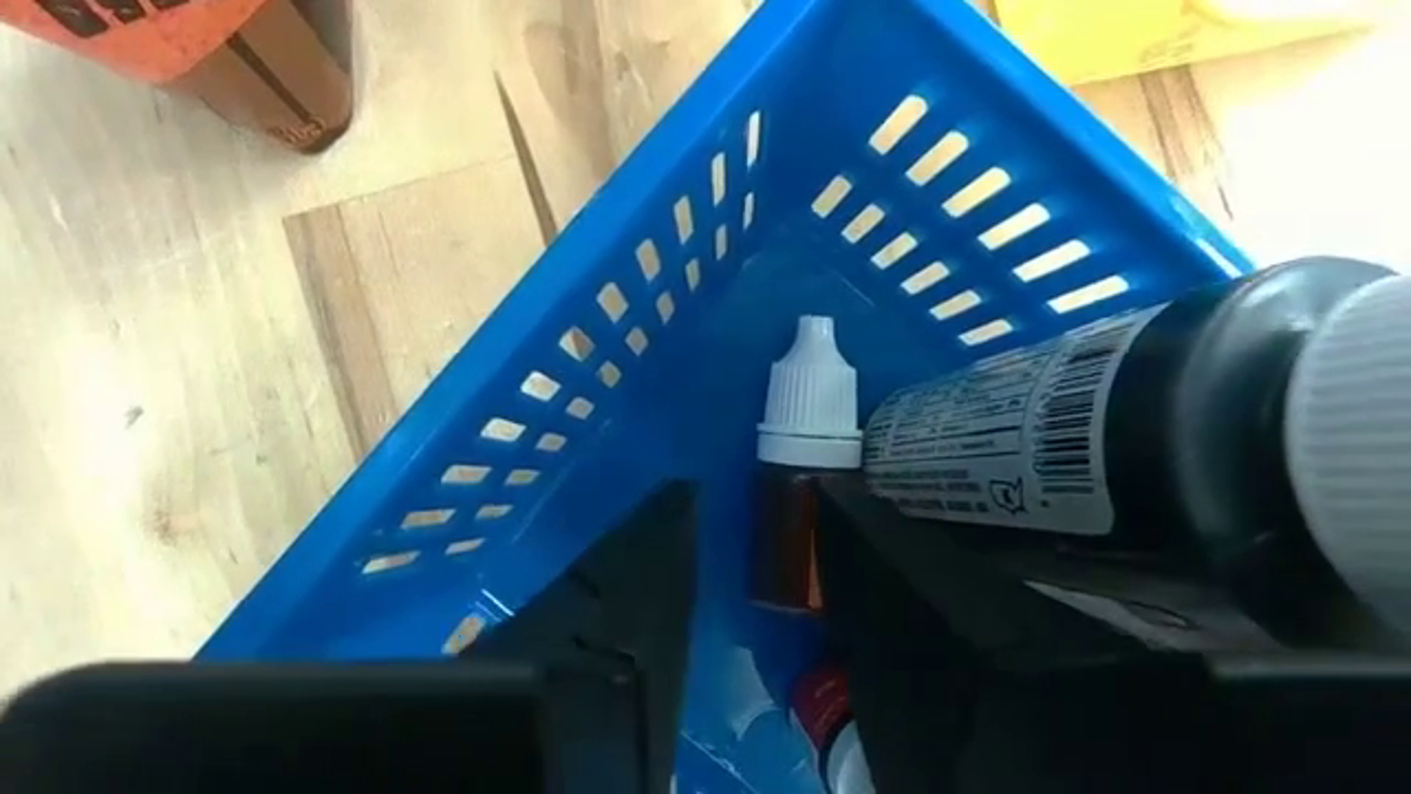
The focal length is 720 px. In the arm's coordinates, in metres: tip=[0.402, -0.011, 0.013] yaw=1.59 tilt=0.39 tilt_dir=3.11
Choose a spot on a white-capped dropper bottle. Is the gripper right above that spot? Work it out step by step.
White-capped dropper bottle: at (799, 451)
Where the gripper would land: (764, 512)
Offset right in the picture ~ 0.005 m
Offset up in the picture ~ 0.009 m
Picture right, in the arm's axes = (cos(yaw), sin(yaw)) = (cos(1.59), sin(1.59)) = (-0.019, 1.000)
Picture up, in the arm's axes = (-sin(yaw), cos(yaw)) = (-1.000, -0.019)
Move = offset right * picture right + offset up * picture up = 0.005 * (-0.019, 1.000) + 0.009 * (-1.000, -0.019) = (-0.009, 0.005) m
Target = tip + move = (0.402, -0.011) + (-0.009, 0.005) = (0.393, -0.006) m
Distance to move = sqrt((-0.009)**2 + 0.005**2) = 0.010 m
Lined up (within 0.02 m)? 0.010 < 0.02, so yes
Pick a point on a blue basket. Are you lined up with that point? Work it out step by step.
Blue basket: at (598, 420)
Where the gripper would land: (764, 512)
Offset right in the picture ~ -0.028 m
Offset up in the picture ~ 0.014 m
Picture right, in the arm's axes = (cos(yaw), sin(yaw)) = (cos(1.59), sin(1.59)) = (-0.019, 1.000)
Picture up, in the arm's axes = (-sin(yaw), cos(yaw)) = (-1.000, -0.019)
Move = offset right * picture right + offset up * picture up = -0.028 * (-0.019, 1.000) + 0.014 * (-1.000, -0.019) = (-0.013, -0.028) m
Target = tip + move = (0.402, -0.011) + (-0.013, -0.028) = (0.389, -0.039) m
Distance to move = sqrt((-0.013)**2 + (-0.028)**2) = 0.031 m
Lined up (within 0.02 m)? 0.031 >= 0.02, so no
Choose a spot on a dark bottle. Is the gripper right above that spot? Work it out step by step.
Dark bottle: at (1103, 444)
Where the gripper would land: (764, 512)
Offset right in the picture ~ 0.024 m
Offset up in the picture ~ 0.013 m
Picture right, in the arm's axes = (cos(yaw), sin(yaw)) = (cos(1.59), sin(1.59)) = (-0.019, 1.000)
Picture up, in the arm's axes = (-sin(yaw), cos(yaw)) = (-1.000, -0.019)
Move = offset right * picture right + offset up * picture up = 0.024 * (-0.019, 1.000) + 0.013 * (-1.000, -0.019) = (-0.013, 0.024) m
Target = tip + move = (0.402, -0.011) + (-0.013, 0.024) = (0.389, 0.013) m
Distance to move = sqrt((-0.013)**2 + 0.024**2) = 0.027 m
Lined up (within 0.02 m)? 0.027 >= 0.02, so no
